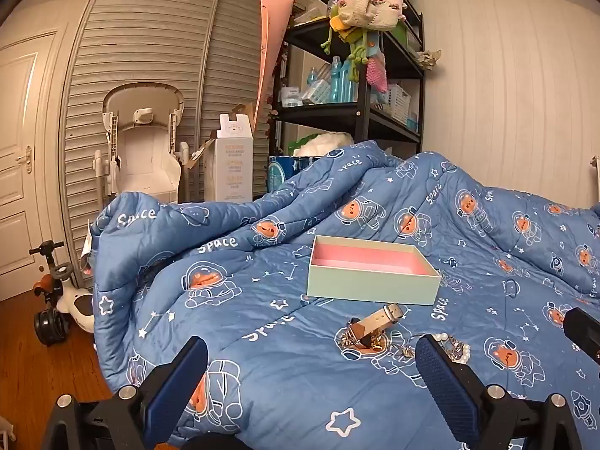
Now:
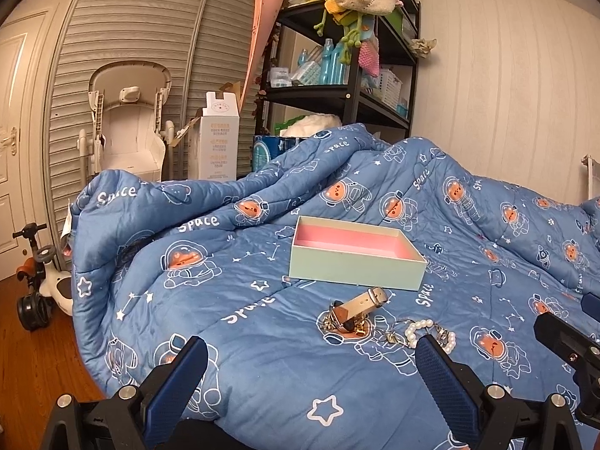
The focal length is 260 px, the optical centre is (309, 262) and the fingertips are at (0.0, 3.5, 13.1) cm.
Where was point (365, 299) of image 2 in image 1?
[381, 315]
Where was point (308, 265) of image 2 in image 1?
[325, 284]
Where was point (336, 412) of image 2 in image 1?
[354, 423]
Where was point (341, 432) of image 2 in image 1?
[359, 442]
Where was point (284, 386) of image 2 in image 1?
[304, 400]
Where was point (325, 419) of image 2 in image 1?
[343, 430]
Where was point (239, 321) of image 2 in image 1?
[260, 338]
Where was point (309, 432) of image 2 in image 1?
[328, 443]
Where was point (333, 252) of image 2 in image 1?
[349, 271]
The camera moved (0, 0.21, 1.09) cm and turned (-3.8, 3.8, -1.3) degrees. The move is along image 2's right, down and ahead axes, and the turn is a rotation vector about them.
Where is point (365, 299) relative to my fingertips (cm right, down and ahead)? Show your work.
Same point in image 1: (381, 315)
Lens distortion: small
With the camera's turn undone = (381, 315) rotated by (3.8, -3.8, 1.3) degrees = (361, 298)
Parallax in x = 361 − 365 = -4 px, too small to triangulate
Estimated depth ≈ 25.7 cm
Right of the camera ≈ 5.7 cm
Down from the camera ≈ 3.7 cm
From the fingertips = (right, down, depth) − fingertips = (5.7, 3.7, 25.7) − (0.0, 3.5, 13.1) = (5.7, 0.2, 12.6) cm
Would closing now pinch that exact spot? no
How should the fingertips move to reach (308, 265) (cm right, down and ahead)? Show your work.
Same point in image 1: (325, 284)
Lens distortion: small
With the camera's turn undone = (325, 284) rotated by (3.8, -3.8, 1.3) degrees = (307, 267)
Parallax in y = 267 − 265 = 2 px, too small to triangulate
Estimated depth ≈ 35.7 cm
Right of the camera = (x − centre x) × depth ÷ focal length = (308 − 309) × 35.7 ÷ 260 = -0.1 cm
Down from the camera = (y − centre y) × depth ÷ focal length = (265 − 262) × 35.7 ÷ 260 = 0.4 cm
From the fingertips = (right, down, depth) − fingertips = (-0.1, 0.4, 35.7) − (0.0, 3.5, 13.1) = (-0.1, -3.1, 22.6) cm
Would closing now pinch that exact spot? no
